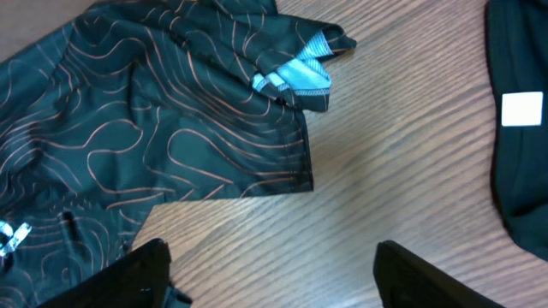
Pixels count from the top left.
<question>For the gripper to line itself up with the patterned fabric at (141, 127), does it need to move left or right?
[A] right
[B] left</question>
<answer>[B]</answer>
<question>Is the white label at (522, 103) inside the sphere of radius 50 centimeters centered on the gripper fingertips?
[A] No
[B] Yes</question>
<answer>[B]</answer>
